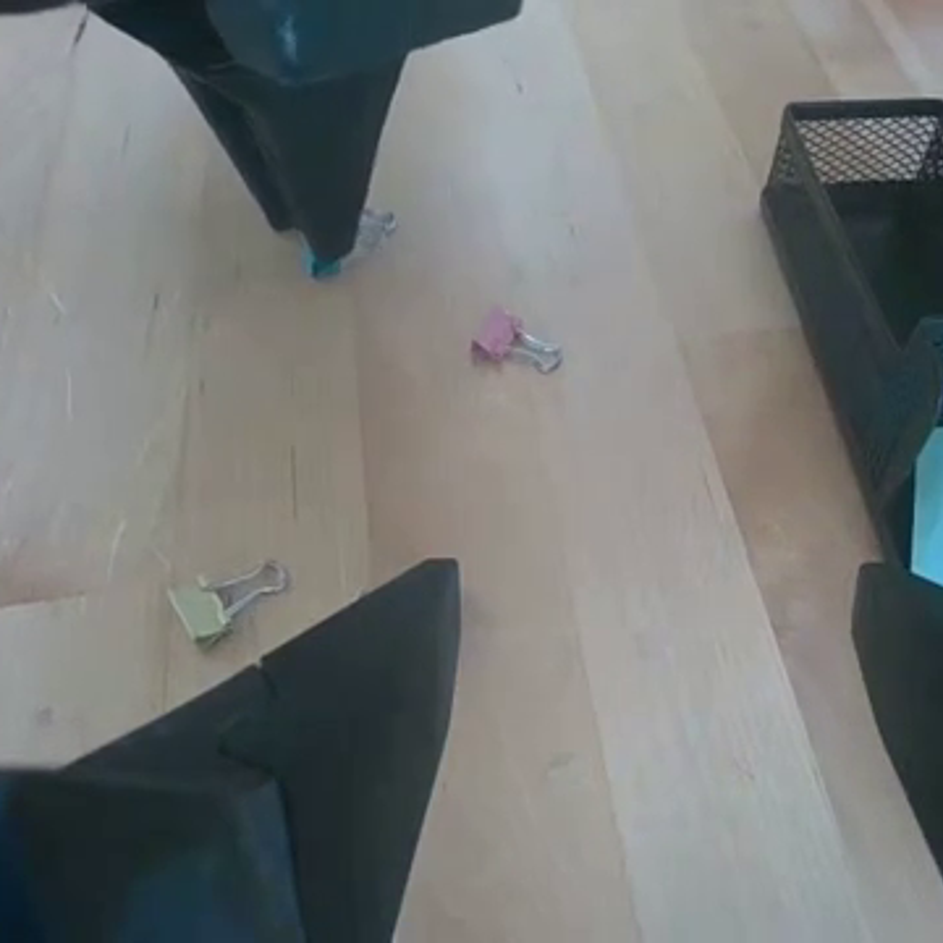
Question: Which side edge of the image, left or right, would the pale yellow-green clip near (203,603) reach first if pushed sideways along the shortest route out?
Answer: left

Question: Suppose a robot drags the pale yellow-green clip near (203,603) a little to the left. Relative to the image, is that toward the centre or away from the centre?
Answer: away from the centre

